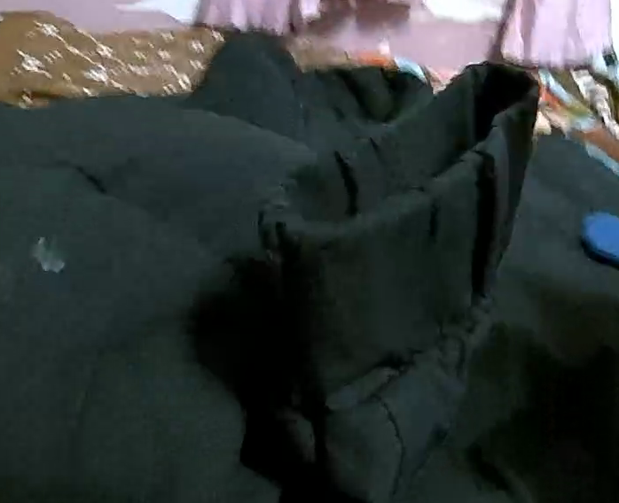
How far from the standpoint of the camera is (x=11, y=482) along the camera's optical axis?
9.9 centimetres

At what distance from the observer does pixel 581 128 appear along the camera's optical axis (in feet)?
3.54

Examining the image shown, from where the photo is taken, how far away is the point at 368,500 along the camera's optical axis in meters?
0.10

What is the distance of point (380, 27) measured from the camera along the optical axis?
48.61 inches

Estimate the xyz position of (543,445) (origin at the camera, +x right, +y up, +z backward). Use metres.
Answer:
(0.079, -0.063, -0.163)

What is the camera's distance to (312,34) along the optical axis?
3.915 feet

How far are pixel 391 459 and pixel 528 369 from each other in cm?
9.6

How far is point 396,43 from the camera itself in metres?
1.27

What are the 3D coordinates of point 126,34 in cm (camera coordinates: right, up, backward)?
(-35.1, 43.5, -95.7)

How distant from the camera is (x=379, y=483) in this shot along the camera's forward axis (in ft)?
0.33

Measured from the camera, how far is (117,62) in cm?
78.7

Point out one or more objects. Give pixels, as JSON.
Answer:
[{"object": "black jacket", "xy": [3, 318]}, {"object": "black sleeve", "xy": [403, 265]}]
